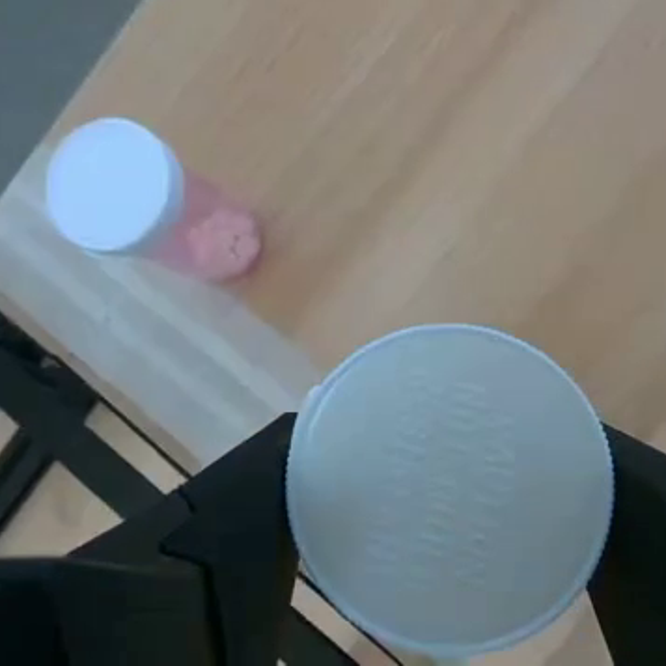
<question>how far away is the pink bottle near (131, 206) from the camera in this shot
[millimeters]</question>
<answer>approximately 115 millimetres</answer>
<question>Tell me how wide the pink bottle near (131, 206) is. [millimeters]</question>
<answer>approximately 21 millimetres</answer>
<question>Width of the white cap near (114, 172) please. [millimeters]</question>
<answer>approximately 27 millimetres</answer>
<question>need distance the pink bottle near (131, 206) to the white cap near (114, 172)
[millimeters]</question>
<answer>approximately 8 millimetres</answer>
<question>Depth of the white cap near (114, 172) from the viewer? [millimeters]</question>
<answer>approximately 116 millimetres</answer>
